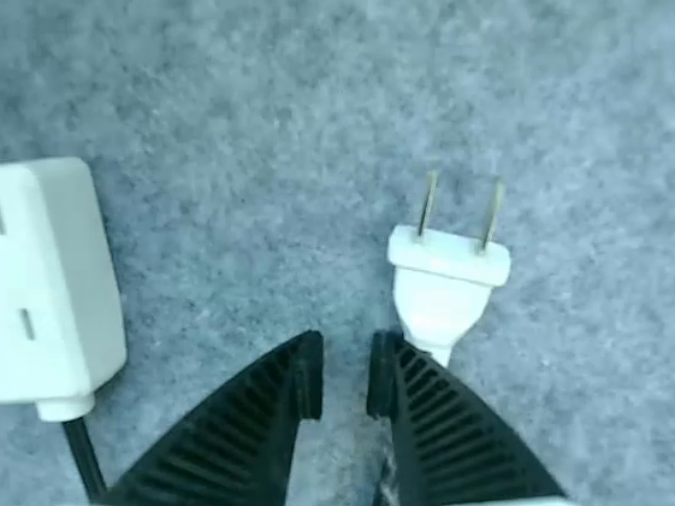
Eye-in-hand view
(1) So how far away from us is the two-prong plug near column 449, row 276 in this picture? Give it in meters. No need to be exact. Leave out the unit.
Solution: 0.11
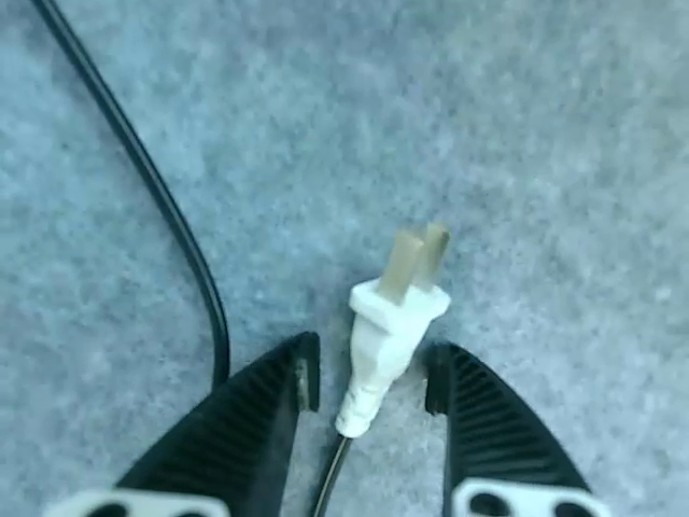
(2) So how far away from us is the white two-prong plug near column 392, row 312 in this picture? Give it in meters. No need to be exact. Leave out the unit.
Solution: 0.10
